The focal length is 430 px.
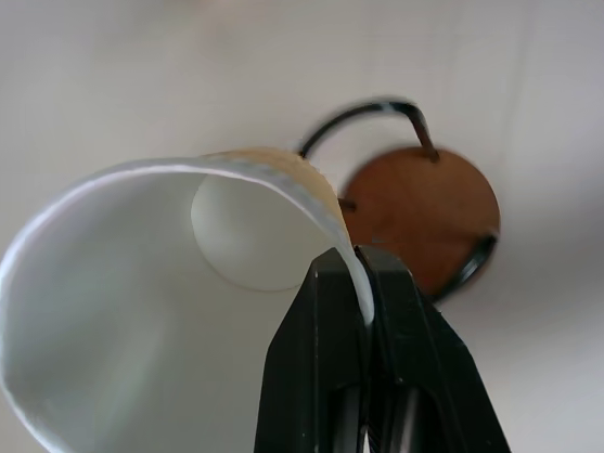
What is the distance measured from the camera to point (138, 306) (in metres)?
0.110

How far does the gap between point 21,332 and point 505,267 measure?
26.2cm

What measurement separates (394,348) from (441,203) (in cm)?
23.2

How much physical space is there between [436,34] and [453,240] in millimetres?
138

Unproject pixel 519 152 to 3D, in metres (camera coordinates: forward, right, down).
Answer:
(0.266, 0.136, -0.047)

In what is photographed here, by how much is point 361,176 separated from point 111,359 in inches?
8.86

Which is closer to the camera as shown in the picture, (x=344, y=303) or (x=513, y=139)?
(x=344, y=303)

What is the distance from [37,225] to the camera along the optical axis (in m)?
0.064

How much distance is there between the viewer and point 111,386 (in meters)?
0.091

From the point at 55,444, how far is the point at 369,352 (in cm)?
5.9

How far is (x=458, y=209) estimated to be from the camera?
274mm

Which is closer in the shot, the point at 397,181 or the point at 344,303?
the point at 344,303

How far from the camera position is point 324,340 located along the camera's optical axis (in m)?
0.062

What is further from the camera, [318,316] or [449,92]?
[449,92]

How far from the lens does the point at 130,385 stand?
9.6 centimetres

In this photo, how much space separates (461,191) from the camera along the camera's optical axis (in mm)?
273

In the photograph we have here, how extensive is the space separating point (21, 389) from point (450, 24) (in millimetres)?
303

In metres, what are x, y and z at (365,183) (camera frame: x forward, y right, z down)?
(0.294, 0.044, -0.029)

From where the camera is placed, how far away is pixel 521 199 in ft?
0.871

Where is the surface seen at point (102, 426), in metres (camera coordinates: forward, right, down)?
(0.083, -0.039, 0.039)

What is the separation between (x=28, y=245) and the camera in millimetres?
66
